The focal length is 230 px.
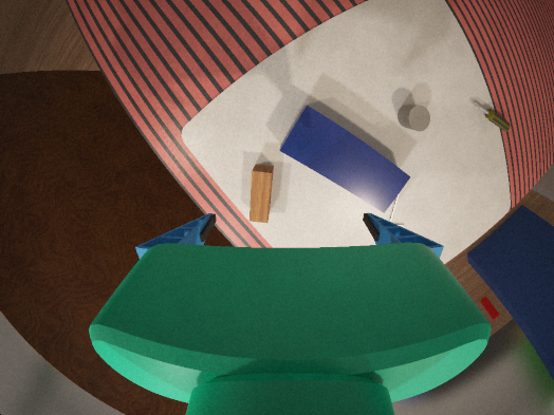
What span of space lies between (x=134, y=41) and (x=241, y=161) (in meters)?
0.23

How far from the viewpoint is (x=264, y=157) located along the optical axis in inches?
10.42

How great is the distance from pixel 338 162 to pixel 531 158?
0.42m

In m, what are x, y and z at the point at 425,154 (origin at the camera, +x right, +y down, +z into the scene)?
(0.195, -0.067, 0.247)

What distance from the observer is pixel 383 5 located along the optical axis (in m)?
0.17

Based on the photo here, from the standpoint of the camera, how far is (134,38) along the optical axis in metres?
0.20

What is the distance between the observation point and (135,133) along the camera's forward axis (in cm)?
54.9

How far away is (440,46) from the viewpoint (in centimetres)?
18.1

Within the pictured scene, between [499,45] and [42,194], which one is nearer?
[499,45]

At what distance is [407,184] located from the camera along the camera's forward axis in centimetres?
26.7

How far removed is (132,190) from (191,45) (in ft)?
1.23

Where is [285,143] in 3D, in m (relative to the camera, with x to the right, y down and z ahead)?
(0.009, -0.064, 0.220)

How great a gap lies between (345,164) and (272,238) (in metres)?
0.15

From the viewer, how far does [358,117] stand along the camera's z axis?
0.24 metres

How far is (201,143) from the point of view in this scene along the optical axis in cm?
26.0

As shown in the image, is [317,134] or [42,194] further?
[42,194]

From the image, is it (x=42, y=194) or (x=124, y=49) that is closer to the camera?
(x=124, y=49)
